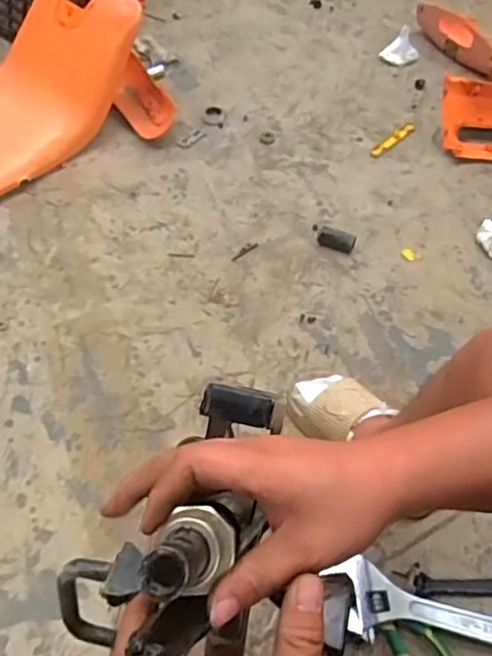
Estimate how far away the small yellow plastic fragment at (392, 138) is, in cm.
142.0
